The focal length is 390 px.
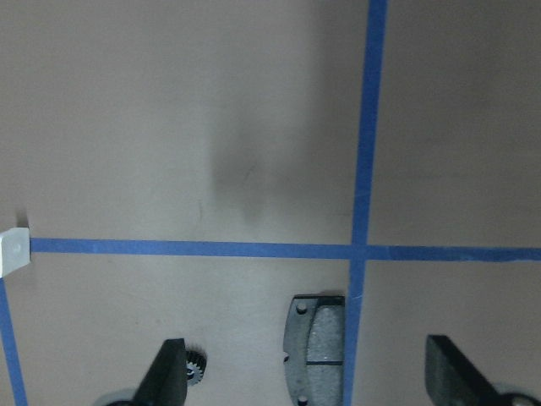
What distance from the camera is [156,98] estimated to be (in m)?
0.23

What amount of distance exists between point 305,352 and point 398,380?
0.236 ft

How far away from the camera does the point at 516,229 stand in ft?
0.80

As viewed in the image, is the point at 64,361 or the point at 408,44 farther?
the point at 64,361

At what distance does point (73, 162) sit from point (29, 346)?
0.472 feet

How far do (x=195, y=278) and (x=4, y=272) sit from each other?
11.5cm

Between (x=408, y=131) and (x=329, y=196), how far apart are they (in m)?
0.06

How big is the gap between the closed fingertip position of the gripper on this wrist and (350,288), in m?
0.11

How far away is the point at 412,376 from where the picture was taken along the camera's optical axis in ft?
0.91

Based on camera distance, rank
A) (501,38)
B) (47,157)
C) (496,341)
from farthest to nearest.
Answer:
(496,341)
(47,157)
(501,38)

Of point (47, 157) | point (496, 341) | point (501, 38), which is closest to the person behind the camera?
point (501, 38)

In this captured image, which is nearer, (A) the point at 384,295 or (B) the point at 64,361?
(A) the point at 384,295

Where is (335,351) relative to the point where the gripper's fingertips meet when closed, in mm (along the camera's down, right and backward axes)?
(40, 29, -100)

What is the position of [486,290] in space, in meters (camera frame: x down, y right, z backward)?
(0.056, 0.140, -0.256)

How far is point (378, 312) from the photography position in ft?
0.86

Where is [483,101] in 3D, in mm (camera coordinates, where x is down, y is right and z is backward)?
(-59, 120, -223)

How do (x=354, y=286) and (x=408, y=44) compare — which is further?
(x=354, y=286)

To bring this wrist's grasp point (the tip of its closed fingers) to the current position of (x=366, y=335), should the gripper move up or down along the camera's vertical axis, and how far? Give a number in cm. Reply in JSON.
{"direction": "down", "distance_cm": 3.2}

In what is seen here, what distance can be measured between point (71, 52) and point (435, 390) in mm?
246

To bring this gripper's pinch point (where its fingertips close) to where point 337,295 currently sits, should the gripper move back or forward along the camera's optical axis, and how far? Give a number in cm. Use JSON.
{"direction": "forward", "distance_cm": 10.0}

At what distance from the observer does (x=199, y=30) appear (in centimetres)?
21.9

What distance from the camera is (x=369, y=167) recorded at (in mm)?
236

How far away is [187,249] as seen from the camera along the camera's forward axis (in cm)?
25.6

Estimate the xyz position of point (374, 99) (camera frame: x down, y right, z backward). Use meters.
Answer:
(-0.060, 0.059, -0.225)

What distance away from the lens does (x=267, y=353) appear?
0.28m

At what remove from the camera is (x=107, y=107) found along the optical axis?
0.23 m

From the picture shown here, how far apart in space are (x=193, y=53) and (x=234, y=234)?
111mm
